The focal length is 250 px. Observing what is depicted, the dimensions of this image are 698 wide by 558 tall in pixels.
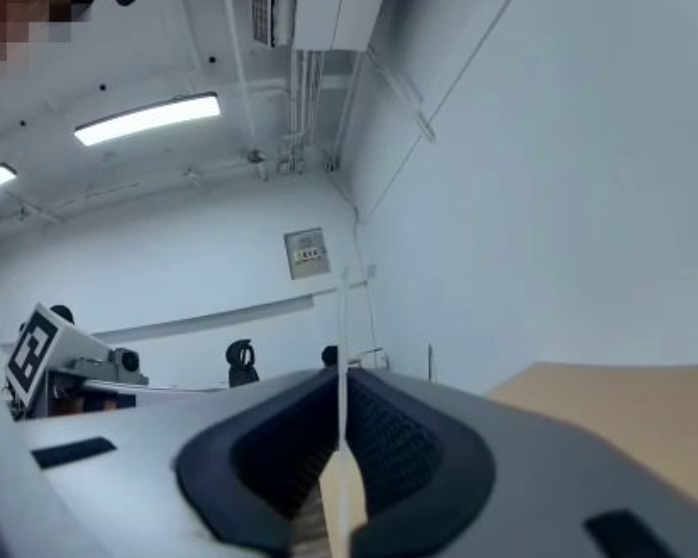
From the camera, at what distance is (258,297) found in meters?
2.71

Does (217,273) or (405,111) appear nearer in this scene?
(405,111)

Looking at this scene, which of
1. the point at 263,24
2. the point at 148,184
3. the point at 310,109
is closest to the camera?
the point at 263,24

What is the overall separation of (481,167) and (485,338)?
0.91 metres

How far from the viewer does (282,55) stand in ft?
5.47

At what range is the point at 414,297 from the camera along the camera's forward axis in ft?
6.72

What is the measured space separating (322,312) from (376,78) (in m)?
2.33

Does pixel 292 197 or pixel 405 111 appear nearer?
pixel 405 111

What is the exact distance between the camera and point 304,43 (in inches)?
46.46

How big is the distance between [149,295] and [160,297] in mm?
135

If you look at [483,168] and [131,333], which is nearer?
[483,168]

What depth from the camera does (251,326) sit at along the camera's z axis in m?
2.72

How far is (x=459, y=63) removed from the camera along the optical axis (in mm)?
904

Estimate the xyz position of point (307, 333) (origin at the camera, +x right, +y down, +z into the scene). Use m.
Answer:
(-0.457, 0.607, 2.816)

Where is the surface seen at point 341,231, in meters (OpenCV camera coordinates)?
(-0.089, -0.559, 2.970)

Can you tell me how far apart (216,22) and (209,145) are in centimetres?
136.3

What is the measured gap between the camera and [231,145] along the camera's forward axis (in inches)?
96.14

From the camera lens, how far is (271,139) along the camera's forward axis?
2495 mm

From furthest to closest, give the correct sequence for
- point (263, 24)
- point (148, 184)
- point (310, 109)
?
point (148, 184) > point (310, 109) > point (263, 24)

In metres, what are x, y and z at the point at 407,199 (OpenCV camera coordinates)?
(0.430, -0.575, 1.780)

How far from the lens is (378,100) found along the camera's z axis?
5.649 feet

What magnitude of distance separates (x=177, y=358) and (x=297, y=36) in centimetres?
319.6

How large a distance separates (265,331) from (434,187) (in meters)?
2.25
